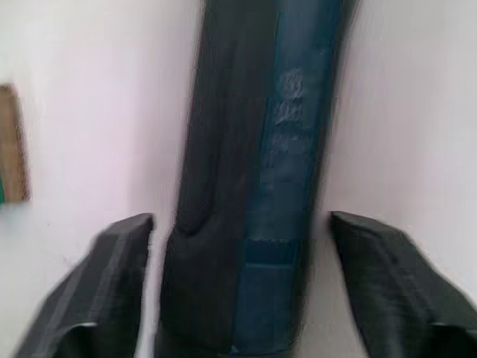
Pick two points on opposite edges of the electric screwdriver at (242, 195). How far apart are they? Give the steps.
Actual size ~ 3.3 cm
Endpoints: (180, 187), (313, 205)
Size in pixels = sqrt((313 - 180)**2 + (205 - 187)**2) = 134 px
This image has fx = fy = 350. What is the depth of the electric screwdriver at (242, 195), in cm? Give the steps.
Distance = focal length * actual size / size in pixels = 350 * 3.3 / 134 = 8.6 cm
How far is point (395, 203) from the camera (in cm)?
9.4
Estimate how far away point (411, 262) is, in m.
0.07
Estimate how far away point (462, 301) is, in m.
0.06
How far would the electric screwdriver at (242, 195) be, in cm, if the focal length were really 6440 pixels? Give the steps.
Distance = focal length * actual size / size in pixels = 6440 * 3.3 / 134 = 158.6 cm
